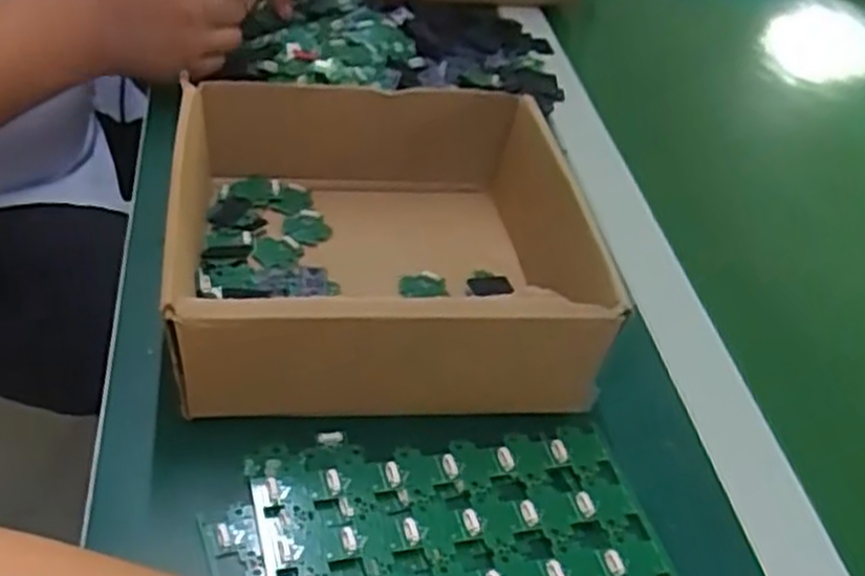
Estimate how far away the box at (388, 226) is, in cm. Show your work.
Opposite edges: (160, 278), (622, 281)
Physical size ≈ 25.2 cm
Size in the image = √((622 − 160)² + (281 − 278)²) = 462 px
Focal length ≈ 820 px
Distance from the camera = focal length × physical size / size in the image = 820 × 25.2 / 462 = 44.7 cm
